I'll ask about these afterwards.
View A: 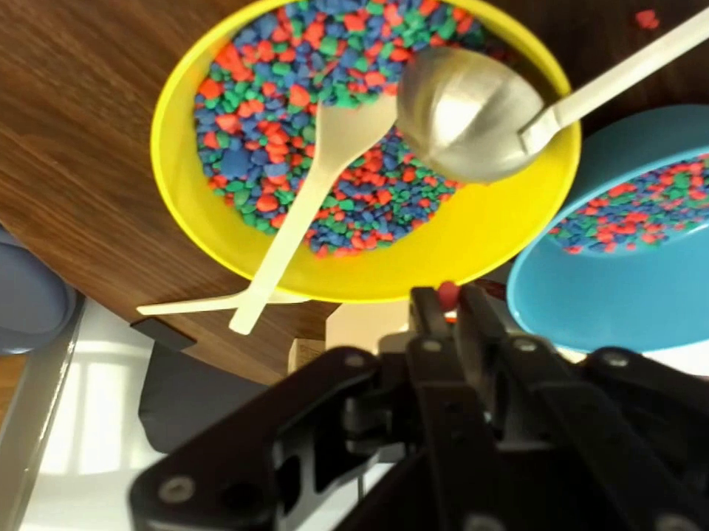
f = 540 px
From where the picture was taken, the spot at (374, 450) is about 0.124 m away.
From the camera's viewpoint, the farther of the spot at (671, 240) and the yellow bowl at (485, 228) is the spot at (671, 240).
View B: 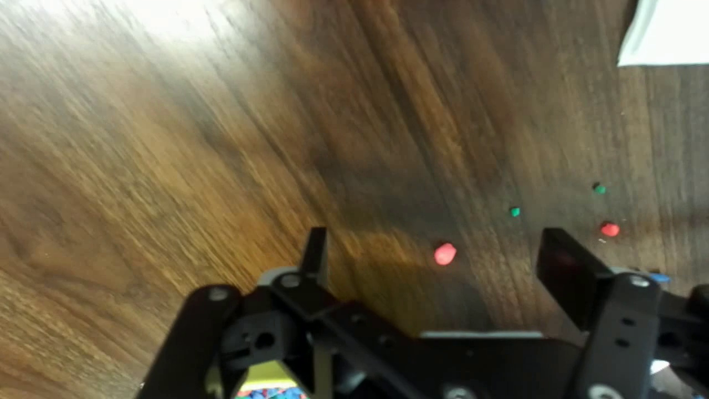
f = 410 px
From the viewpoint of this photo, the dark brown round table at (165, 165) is 0.170 m away.
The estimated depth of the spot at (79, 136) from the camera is 0.163 m.
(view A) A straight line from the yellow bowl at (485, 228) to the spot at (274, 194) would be 0.110 m long.
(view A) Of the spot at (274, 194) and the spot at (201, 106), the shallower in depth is the spot at (201, 106).
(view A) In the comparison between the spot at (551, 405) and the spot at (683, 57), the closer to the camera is the spot at (551, 405).
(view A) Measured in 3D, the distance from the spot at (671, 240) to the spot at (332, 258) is 0.229 m.
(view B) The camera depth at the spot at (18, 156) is 0.166 m.
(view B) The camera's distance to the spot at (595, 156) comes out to 0.175 m.
